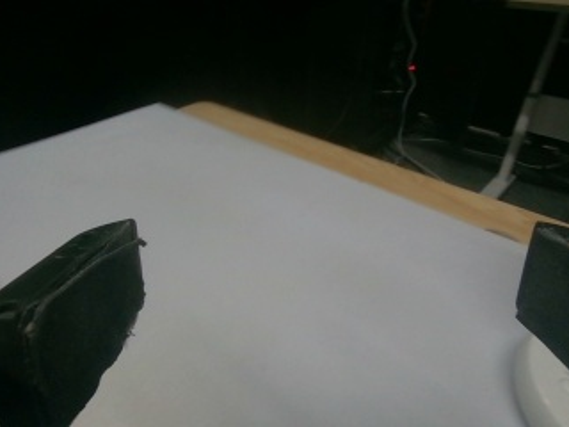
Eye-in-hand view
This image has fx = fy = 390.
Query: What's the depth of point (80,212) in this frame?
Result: approx. 0.397 m
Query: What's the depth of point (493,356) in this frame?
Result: approx. 0.263 m
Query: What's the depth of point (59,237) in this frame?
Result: approx. 0.364 m
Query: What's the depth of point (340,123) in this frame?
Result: approx. 1.685 m
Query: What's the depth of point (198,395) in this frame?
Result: approx. 0.240 m
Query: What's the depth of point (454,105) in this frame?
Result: approx. 1.753 m
